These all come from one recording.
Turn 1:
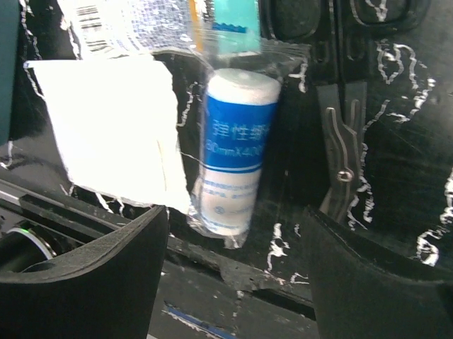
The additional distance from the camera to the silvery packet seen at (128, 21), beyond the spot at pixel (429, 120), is 23mm.
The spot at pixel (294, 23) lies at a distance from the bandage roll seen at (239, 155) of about 60mm.
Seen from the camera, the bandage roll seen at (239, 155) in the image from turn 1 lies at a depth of 136mm.
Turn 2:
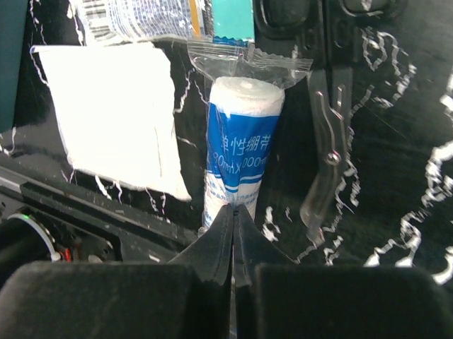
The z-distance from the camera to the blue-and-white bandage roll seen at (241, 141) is 123mm.
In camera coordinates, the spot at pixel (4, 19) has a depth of 190mm.
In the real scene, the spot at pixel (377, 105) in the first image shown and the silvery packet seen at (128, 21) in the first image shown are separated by 119mm, point to point.
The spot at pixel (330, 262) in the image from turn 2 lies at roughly 186mm from the camera.
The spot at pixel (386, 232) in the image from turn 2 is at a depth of 161mm.
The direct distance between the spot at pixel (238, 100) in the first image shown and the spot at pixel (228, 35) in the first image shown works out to 34mm.
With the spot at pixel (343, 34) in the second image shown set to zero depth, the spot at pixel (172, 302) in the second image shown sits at -94mm.
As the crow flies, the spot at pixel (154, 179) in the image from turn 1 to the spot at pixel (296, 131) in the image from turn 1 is 103mm.
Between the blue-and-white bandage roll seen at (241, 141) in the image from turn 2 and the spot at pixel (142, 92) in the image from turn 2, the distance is 94mm.
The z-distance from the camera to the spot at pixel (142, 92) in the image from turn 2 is 189mm.
